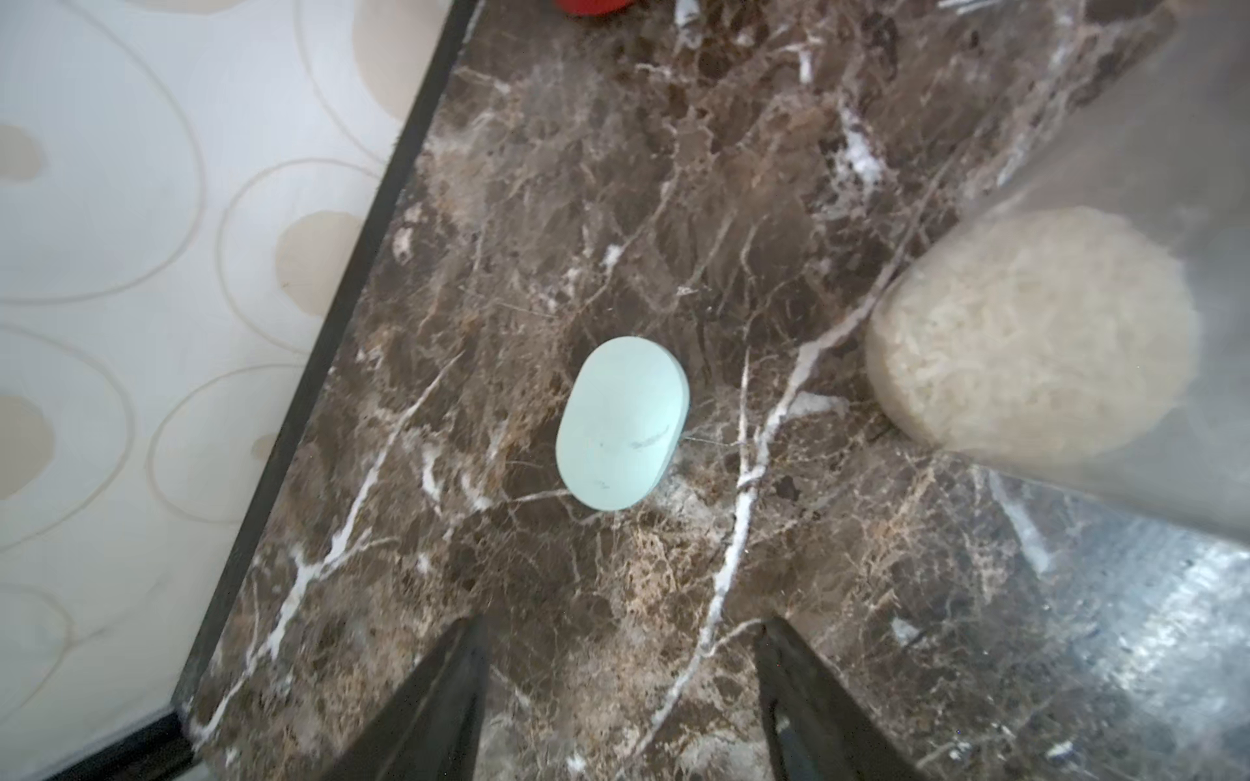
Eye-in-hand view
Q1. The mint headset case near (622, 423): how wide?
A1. 4.2 cm

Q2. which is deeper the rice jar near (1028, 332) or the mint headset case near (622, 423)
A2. The mint headset case

